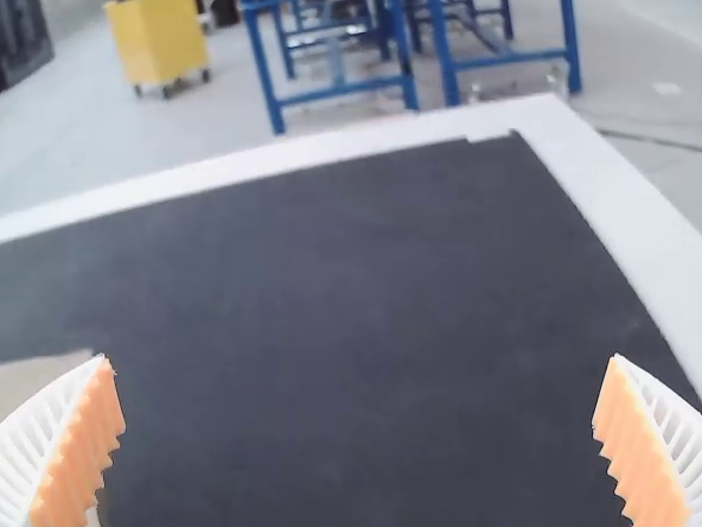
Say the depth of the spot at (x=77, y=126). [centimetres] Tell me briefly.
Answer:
The distance between the lens and the spot at (x=77, y=126) is 474.2 centimetres.
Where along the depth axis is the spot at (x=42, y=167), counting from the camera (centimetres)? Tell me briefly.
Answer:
From the lens, the spot at (x=42, y=167) is about 403.6 centimetres away.
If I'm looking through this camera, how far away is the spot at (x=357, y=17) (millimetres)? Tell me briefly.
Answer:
From the viewpoint of this photo, the spot at (x=357, y=17) is 4887 millimetres away.
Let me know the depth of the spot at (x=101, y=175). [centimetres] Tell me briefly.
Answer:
The spot at (x=101, y=175) has a depth from the camera of 360.1 centimetres.
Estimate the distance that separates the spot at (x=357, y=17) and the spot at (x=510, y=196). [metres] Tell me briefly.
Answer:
distance from the spot at (x=357, y=17) to the spot at (x=510, y=196) is roughly 4.530 metres
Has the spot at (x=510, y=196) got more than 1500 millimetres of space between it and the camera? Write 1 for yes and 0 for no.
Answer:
0
